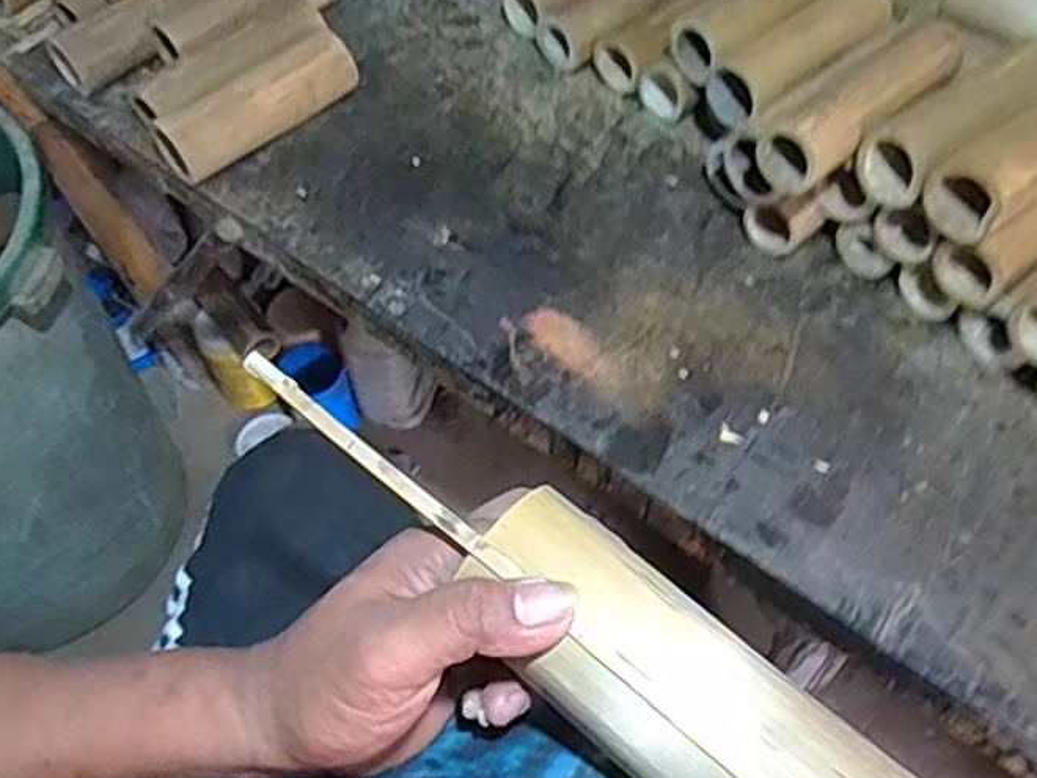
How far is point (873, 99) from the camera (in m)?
0.62
